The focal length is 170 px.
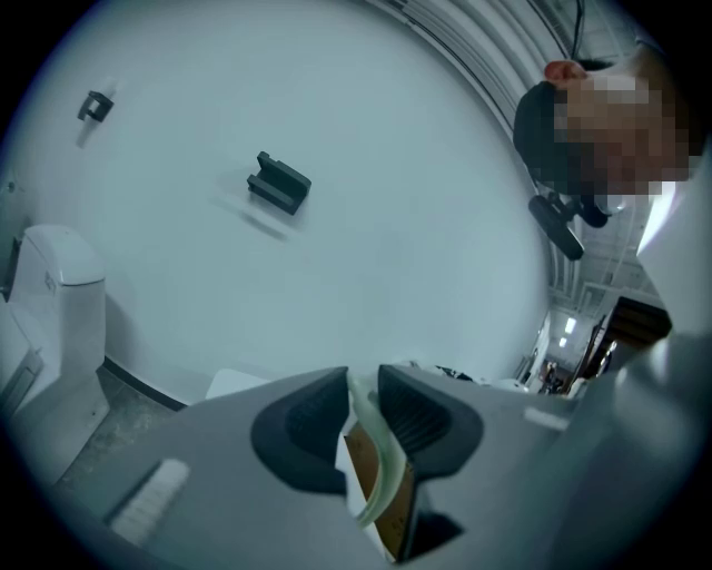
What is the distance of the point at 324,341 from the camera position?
2.077 feet

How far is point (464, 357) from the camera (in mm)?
1040

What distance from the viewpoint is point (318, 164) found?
19.18 inches

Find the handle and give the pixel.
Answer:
[386,454]

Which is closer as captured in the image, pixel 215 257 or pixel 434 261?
pixel 215 257

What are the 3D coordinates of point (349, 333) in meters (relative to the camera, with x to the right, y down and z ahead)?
(-0.041, 0.196, 0.666)

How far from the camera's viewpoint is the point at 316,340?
621 millimetres

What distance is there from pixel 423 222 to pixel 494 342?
1334 millimetres

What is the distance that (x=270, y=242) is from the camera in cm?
49.6

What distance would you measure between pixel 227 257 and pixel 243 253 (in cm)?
5.5

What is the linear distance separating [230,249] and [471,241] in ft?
3.60

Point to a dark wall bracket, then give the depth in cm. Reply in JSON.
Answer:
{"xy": [279, 184], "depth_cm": 44.3}

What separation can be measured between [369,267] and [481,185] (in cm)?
88.2

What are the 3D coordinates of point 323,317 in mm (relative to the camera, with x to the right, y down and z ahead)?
(-138, 121, 612)

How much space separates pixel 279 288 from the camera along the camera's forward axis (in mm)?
535

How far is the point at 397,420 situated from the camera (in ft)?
0.26

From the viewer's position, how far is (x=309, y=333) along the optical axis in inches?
23.86

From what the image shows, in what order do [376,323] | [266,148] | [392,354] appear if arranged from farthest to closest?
1. [392,354]
2. [376,323]
3. [266,148]

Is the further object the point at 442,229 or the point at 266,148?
the point at 442,229
